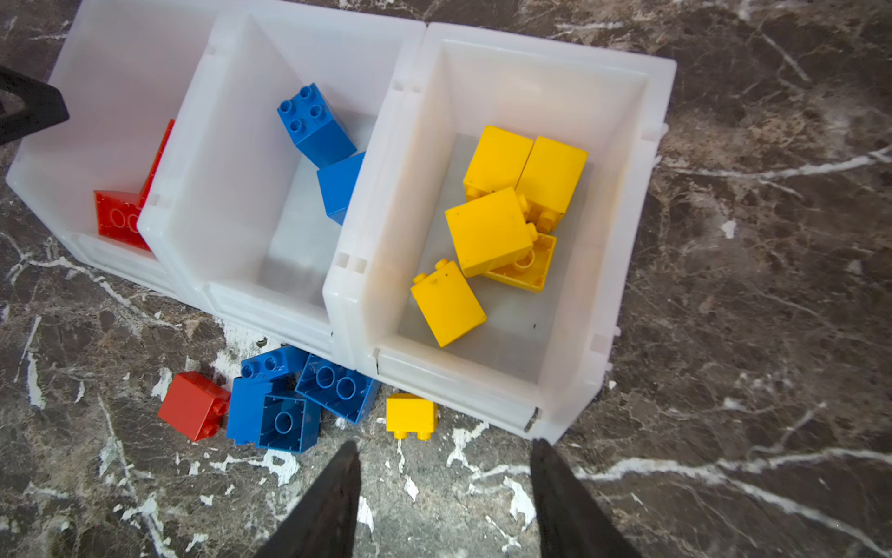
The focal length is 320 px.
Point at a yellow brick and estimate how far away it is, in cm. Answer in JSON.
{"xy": [441, 291], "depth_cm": 18.7}
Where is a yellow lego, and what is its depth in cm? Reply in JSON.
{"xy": [553, 171], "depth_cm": 18.6}
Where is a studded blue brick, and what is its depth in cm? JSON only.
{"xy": [320, 138], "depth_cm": 21.6}
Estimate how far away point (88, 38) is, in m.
0.208
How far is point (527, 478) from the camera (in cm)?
19.8
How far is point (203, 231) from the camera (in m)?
0.193
